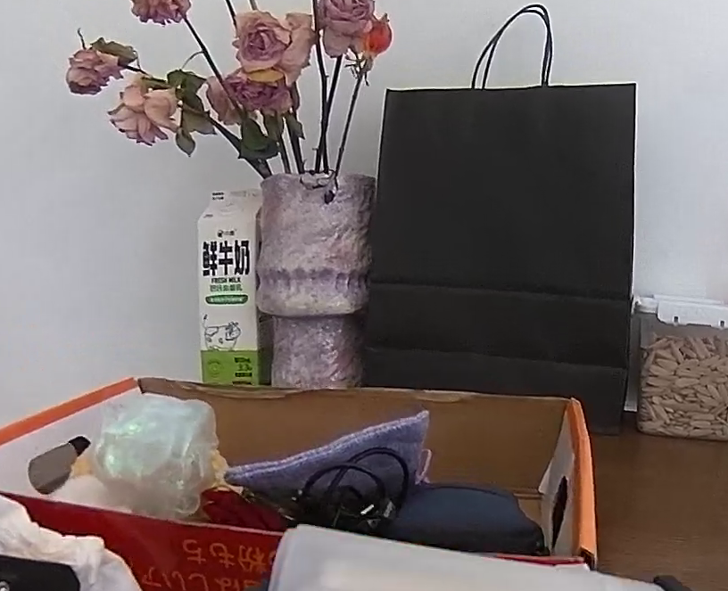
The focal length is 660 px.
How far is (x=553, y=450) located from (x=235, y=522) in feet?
0.69

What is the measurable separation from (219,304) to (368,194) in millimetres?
211

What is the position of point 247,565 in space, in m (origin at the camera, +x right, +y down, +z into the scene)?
(-0.044, 0.095, 0.222)

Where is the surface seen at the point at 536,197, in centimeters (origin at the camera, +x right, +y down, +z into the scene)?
(15.5, -9.4, 59.6)

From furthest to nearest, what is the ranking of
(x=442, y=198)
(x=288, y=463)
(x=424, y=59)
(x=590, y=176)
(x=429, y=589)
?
(x=424, y=59)
(x=442, y=198)
(x=590, y=176)
(x=288, y=463)
(x=429, y=589)

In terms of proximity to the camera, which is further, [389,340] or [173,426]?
[389,340]

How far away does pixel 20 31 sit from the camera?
3.389 ft

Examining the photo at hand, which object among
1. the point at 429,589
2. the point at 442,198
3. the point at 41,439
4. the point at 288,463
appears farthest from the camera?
the point at 442,198

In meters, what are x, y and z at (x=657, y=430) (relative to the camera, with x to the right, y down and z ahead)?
(0.269, 0.120, 0.560)

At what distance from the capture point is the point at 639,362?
56.9 cm

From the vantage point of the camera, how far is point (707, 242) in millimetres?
627

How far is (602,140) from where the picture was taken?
0.56m

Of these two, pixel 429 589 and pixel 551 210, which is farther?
pixel 551 210

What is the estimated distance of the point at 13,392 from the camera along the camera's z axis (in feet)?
3.57

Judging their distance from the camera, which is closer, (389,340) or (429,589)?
(429,589)

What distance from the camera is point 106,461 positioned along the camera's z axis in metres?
0.29

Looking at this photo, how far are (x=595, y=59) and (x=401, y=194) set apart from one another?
10.38 inches

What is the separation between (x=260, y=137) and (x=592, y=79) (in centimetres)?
35.9

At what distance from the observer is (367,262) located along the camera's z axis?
701mm

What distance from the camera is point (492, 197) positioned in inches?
24.24

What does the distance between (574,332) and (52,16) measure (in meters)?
1.00

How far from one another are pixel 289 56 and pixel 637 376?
45.0cm

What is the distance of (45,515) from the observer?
24.9cm
